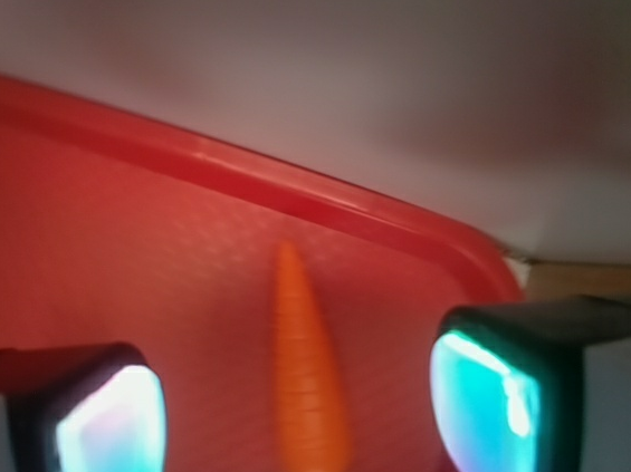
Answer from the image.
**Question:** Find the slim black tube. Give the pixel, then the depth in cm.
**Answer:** I can't see the slim black tube here.

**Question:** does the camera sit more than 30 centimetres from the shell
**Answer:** I can't spot any shell.

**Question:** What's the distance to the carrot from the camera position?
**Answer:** Around 15.7 centimetres.

